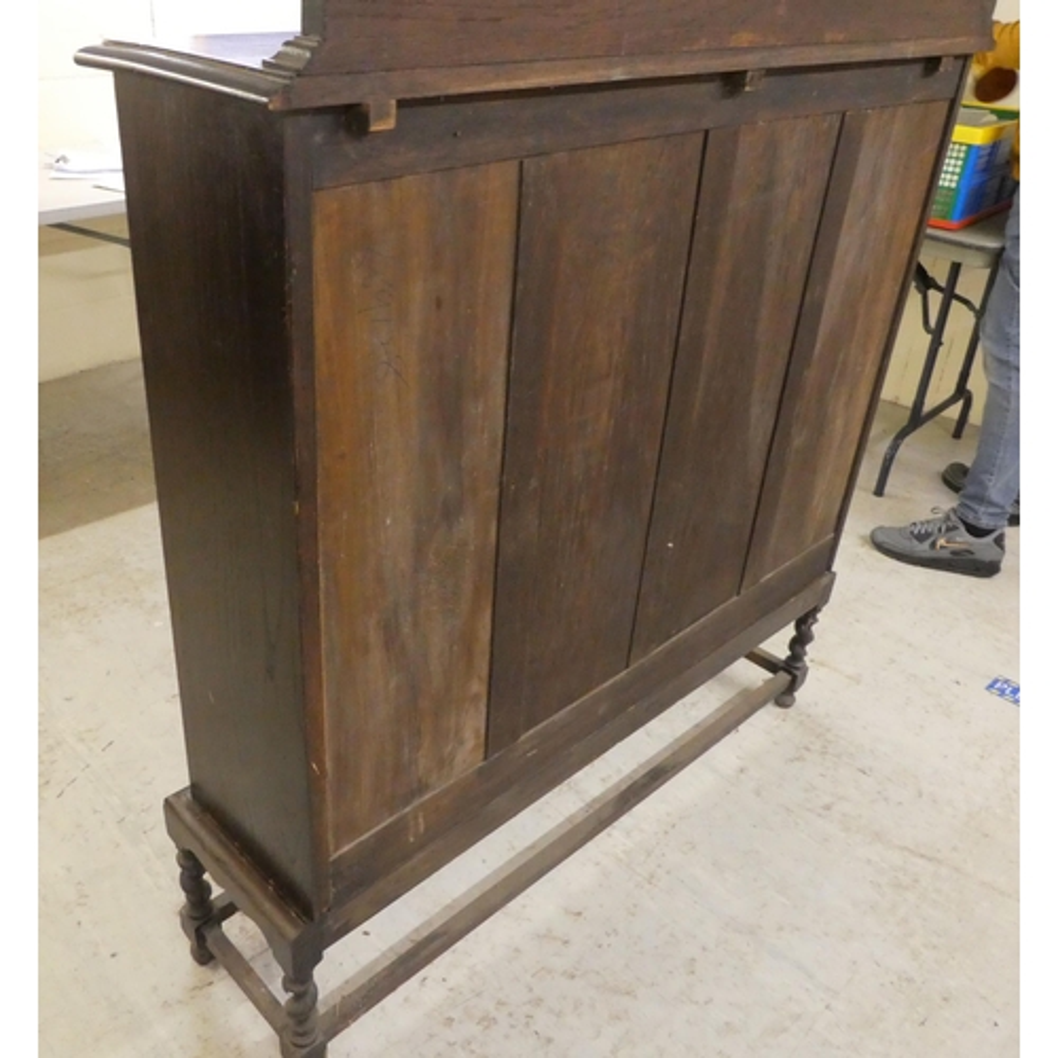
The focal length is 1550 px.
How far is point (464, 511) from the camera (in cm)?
200.8
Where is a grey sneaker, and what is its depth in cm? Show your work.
Pixel: (942, 546)
Endpoints: (870, 536), (1001, 555)
Span in the image = √((1001 - 870)² + (555 - 536)²) = 132 px
Actual span ≈ 31.0 cm
Distance from the camera = focal length · actual span / span in the image = 1550 · 31.0 / 132 = 364.0 cm
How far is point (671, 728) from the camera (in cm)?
299.0
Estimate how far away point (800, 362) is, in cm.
248.4
